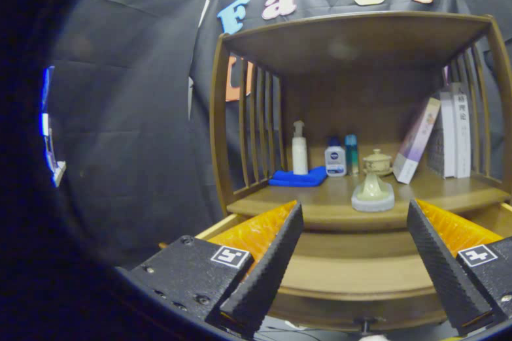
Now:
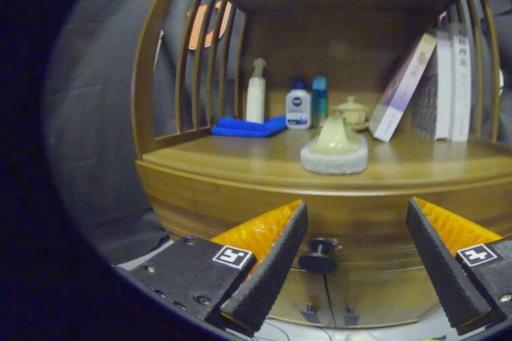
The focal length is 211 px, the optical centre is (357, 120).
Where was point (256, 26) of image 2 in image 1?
[290, 89]
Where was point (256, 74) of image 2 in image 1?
[297, 134]
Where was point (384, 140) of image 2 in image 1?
[406, 182]
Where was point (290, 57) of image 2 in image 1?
[323, 116]
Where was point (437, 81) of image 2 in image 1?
[443, 133]
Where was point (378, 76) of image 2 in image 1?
[397, 129]
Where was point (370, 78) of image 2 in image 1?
[391, 130]
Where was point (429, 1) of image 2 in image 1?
[433, 59]
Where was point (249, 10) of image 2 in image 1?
[282, 75]
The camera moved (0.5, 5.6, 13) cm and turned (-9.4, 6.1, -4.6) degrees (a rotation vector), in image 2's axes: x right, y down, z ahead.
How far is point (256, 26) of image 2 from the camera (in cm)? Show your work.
Match in image 1: (290, 89)
Lens distortion: too large to triangulate
Depth ≈ 48.0 cm
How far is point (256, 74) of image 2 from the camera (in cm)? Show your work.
Match in image 1: (297, 134)
Lens distortion: too large to triangulate
Depth ≈ 47.1 cm
